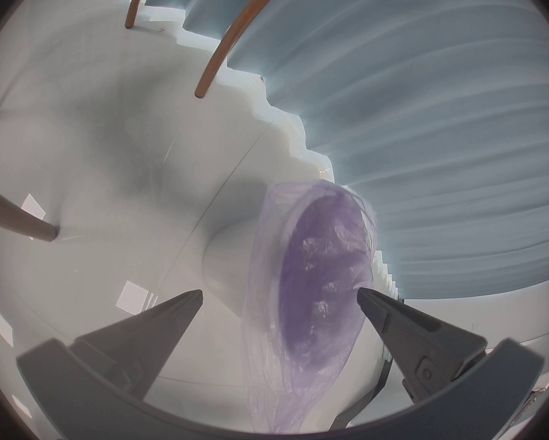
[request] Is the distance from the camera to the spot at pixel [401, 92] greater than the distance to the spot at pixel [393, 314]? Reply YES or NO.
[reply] YES
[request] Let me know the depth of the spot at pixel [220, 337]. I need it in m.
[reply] 0.312 meters
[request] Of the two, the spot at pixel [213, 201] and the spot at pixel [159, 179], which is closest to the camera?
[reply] the spot at pixel [159, 179]
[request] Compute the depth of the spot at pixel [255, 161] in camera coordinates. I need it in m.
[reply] 0.435 meters
